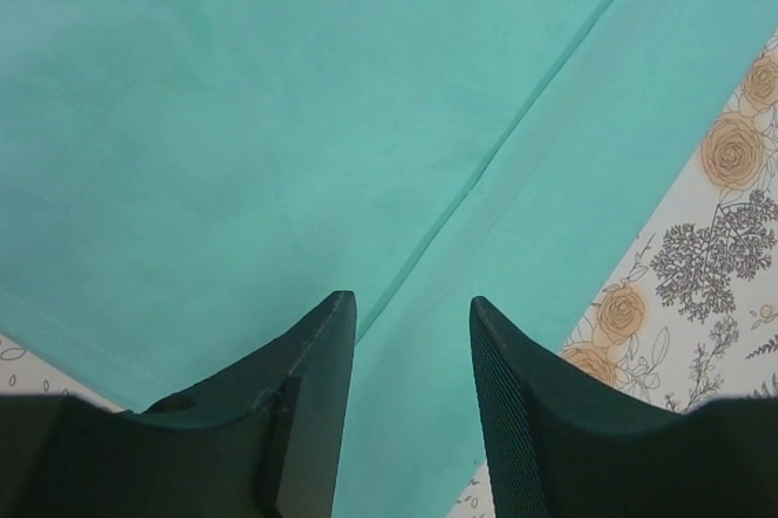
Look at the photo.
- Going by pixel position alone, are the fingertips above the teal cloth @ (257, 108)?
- No.
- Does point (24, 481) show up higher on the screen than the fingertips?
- No.
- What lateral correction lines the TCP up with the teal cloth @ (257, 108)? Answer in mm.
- 67 millimeters left or so.
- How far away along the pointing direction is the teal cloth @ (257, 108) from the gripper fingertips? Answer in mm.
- The teal cloth @ (257, 108): 112 millimeters.
